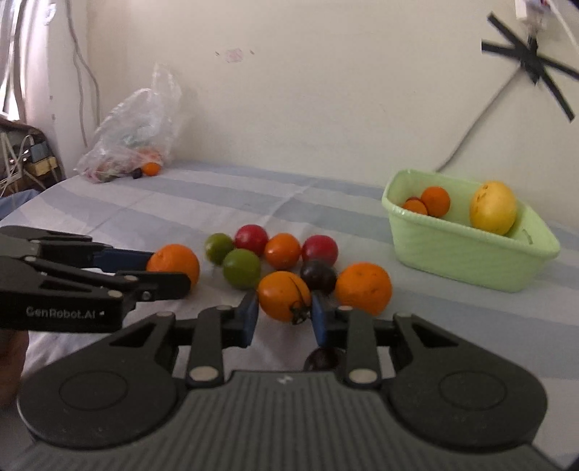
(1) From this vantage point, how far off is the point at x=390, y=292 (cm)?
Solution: 16.6 cm
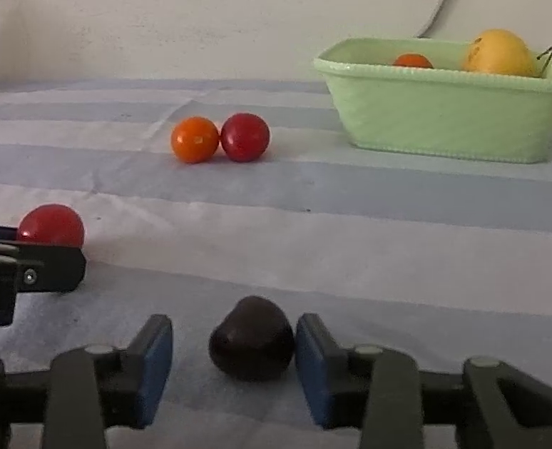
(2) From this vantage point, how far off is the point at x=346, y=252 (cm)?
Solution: 22.1 cm
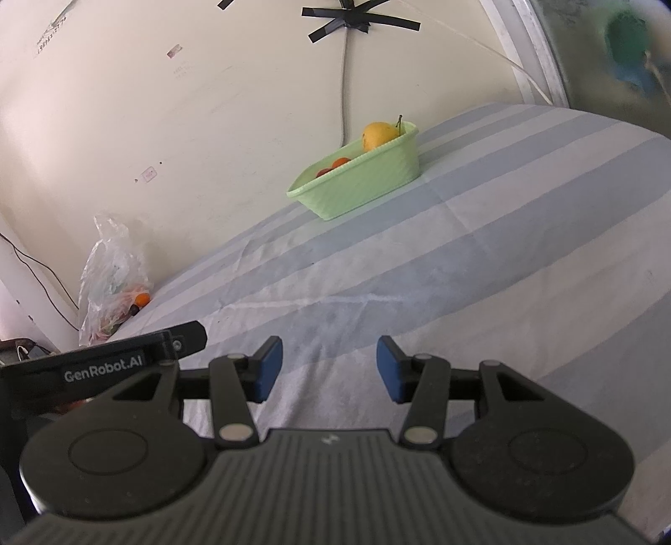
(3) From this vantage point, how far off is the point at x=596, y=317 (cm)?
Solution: 10.5 cm
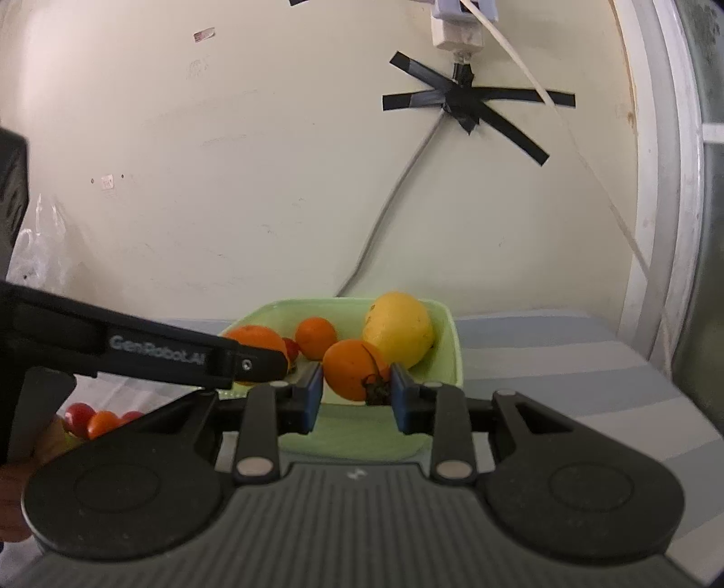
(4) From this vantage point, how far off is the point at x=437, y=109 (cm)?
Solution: 31.9 cm
